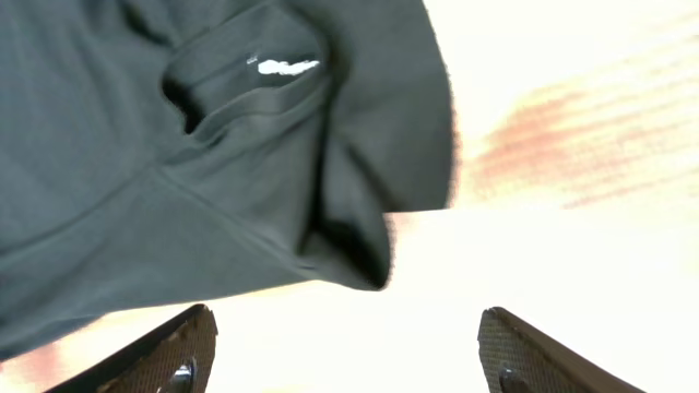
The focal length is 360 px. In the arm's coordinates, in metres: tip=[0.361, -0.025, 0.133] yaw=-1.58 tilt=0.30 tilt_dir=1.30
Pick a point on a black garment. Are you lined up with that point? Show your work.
Black garment: pixel (204, 175)
Going straight down, the gripper lands at: (411, 179)
Offset right in the image ≈ -0.136 m
Offset up in the image ≈ -0.005 m
Image right, in the arm's axes = (cos(yaw), sin(yaw)) = (cos(-1.58), sin(-1.58)) = (-0.009, -1.000)
Image up, in the arm's axes = (-sin(yaw), cos(yaw)) = (1.000, -0.009)
Move = offset right * image right + offset up * image up = -0.136 * (-0.009, -1.000) + (-0.005) * (1.000, -0.009) = (-0.004, 0.136) m
New position = tip + move = (0.361, -0.025) + (-0.004, 0.136) = (0.357, 0.111) m
Distance to move = sqrt((-0.004)^2 + 0.136^2) = 0.136 m
Lined up (within 0.02 m)? 0.136 >= 0.02, so no
